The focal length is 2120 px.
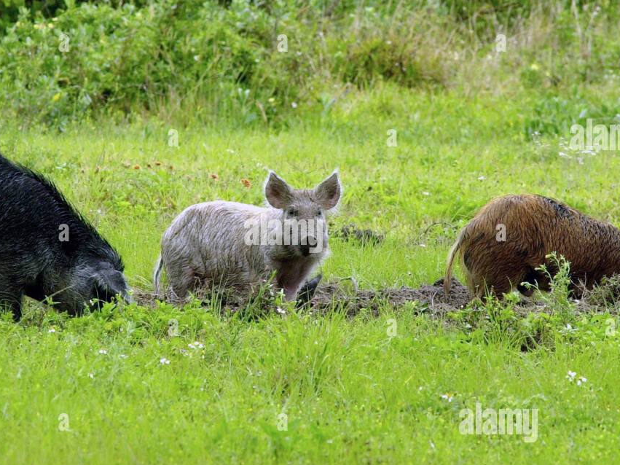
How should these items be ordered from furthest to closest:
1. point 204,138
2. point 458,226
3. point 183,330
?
point 204,138 > point 458,226 > point 183,330

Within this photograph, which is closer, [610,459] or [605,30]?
[610,459]

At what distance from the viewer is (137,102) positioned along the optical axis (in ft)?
82.8

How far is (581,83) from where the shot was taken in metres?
28.8

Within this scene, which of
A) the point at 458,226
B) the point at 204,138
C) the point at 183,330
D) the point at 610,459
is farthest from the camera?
the point at 204,138

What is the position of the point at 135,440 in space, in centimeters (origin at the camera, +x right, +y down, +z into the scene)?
(-76, 91, 927)

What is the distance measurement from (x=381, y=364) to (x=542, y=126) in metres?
13.8

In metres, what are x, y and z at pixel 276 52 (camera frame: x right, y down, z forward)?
(-0.41, -2.21, 26.18)

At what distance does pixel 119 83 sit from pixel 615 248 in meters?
11.5

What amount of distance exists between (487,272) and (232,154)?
298 inches

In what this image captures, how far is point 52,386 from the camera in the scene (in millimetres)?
10349

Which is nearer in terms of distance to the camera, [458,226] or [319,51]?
[458,226]

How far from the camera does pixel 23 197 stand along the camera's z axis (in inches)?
517

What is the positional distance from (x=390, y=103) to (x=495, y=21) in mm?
7223

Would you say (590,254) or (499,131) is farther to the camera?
(499,131)

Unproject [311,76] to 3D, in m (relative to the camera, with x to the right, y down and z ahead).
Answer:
(0.02, -1.98, 26.99)

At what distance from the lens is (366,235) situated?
1807cm

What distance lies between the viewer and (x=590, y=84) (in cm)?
2882

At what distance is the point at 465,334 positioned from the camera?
41.9ft

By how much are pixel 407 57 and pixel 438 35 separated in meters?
1.90

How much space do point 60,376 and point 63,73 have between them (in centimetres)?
1458

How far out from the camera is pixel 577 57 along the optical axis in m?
29.7

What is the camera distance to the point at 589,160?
22.6 m
